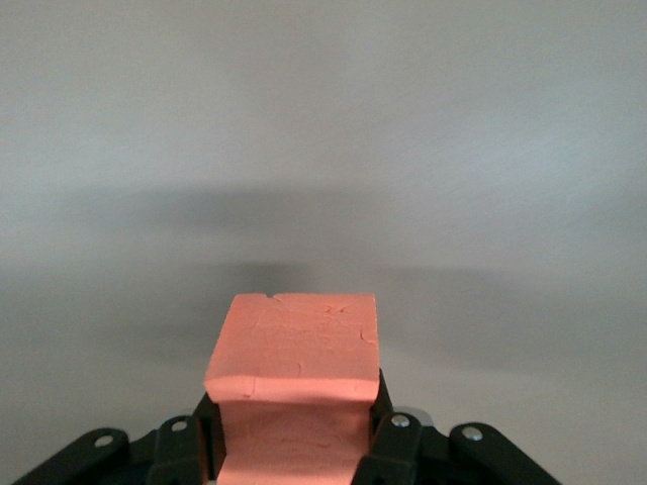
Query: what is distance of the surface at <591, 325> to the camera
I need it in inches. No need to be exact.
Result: Estimated at 10 inches.
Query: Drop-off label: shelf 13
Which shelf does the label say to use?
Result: Shelf 13
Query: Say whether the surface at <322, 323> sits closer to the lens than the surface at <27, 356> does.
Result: Yes
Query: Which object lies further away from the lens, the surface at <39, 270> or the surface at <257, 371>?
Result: That would be the surface at <39, 270>.
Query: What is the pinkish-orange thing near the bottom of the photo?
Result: It is a block with a few small cracks and nicks in its surface.
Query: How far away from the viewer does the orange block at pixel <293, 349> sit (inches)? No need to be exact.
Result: The depth is 5 inches.
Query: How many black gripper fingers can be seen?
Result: Two
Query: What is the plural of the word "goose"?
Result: The plural of "goose" is "geese".
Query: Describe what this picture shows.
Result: A black gripper is holding a salmon-coloured block in front of a plain grey surface with soft shadows.
